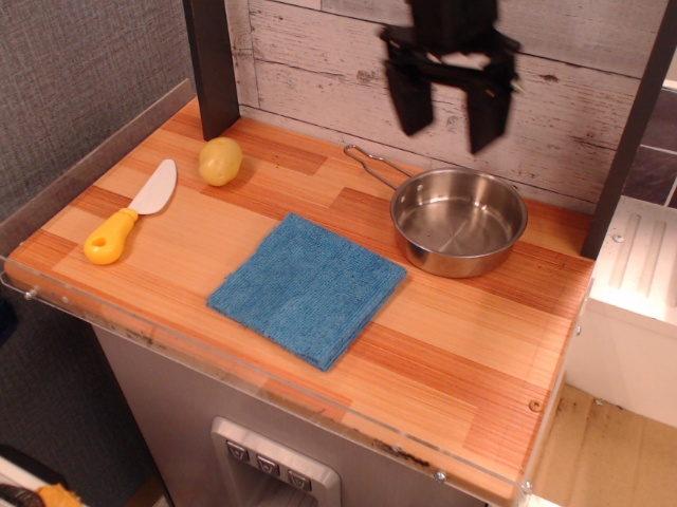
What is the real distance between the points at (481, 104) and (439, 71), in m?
0.039
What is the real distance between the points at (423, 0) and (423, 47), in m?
0.026
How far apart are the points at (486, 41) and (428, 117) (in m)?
0.083
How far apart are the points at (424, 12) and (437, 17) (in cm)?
0.9
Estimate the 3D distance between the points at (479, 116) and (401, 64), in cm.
6.5
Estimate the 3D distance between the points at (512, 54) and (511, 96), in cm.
2.4
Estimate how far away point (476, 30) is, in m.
0.374
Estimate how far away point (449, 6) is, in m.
0.351
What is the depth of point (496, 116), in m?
0.391
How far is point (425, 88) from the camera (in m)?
0.423
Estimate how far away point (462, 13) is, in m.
0.360
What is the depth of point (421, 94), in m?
0.422
